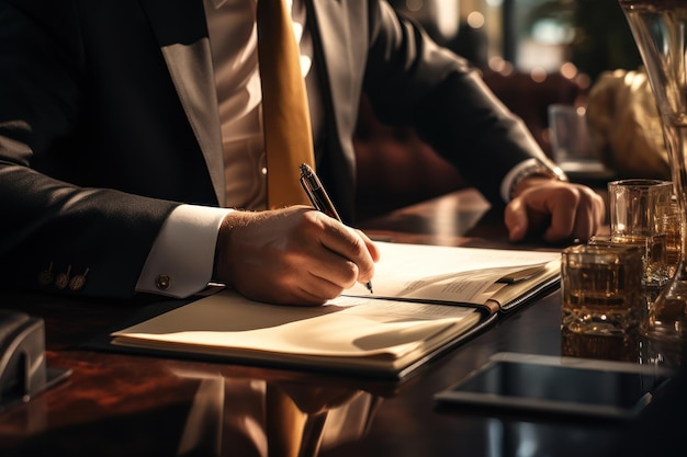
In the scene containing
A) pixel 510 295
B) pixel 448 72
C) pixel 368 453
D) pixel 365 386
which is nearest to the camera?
pixel 368 453

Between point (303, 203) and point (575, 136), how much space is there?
95 centimetres

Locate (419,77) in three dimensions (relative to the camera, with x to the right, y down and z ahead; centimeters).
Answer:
(16, -32, 219)

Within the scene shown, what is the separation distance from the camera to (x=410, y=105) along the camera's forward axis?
2.21 meters

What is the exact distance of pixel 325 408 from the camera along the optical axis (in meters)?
0.75

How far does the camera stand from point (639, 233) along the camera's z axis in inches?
47.0

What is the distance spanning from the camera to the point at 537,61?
6773 mm

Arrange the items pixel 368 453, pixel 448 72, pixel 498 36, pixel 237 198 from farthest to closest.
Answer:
pixel 498 36
pixel 448 72
pixel 237 198
pixel 368 453

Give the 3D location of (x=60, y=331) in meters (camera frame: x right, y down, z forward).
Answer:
(-0.27, 0.10, 0.98)

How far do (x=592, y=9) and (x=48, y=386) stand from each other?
3.48 meters

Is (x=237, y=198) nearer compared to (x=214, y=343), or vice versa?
(x=214, y=343)

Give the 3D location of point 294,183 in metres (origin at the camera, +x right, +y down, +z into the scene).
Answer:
(-0.07, -0.07, 1.57)

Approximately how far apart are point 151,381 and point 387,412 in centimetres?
20

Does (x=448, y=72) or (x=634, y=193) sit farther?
(x=448, y=72)

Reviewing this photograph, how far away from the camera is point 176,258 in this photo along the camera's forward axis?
3.71 ft

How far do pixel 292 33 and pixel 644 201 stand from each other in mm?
660

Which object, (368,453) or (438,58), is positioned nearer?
(368,453)

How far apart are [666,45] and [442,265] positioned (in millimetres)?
439

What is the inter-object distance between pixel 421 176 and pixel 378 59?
3.83 feet

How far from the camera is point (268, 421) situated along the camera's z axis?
721 millimetres

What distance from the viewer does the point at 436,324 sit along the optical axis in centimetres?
94

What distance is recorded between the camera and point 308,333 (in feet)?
3.02

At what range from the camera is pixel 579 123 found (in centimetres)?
230
